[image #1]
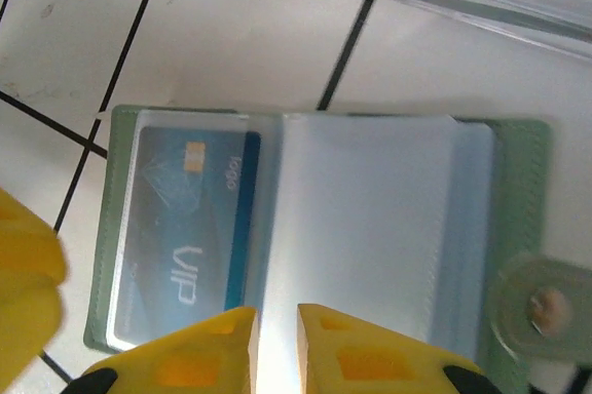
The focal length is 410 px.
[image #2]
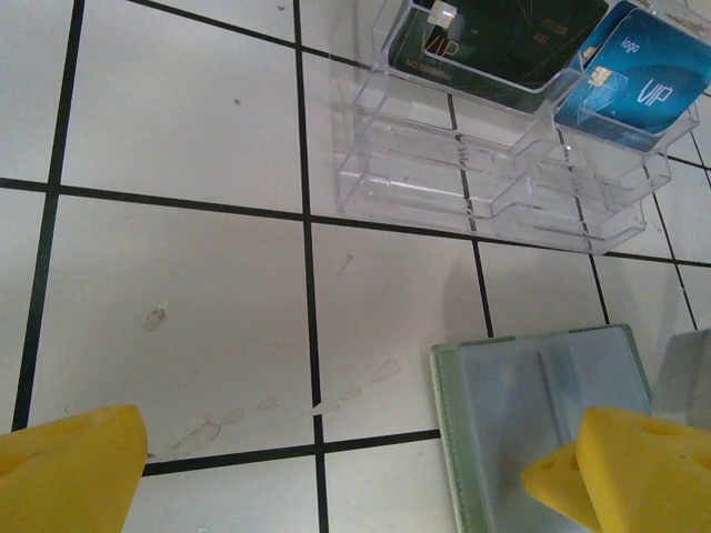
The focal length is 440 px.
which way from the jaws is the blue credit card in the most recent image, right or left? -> right
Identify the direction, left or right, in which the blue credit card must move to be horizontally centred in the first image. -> right
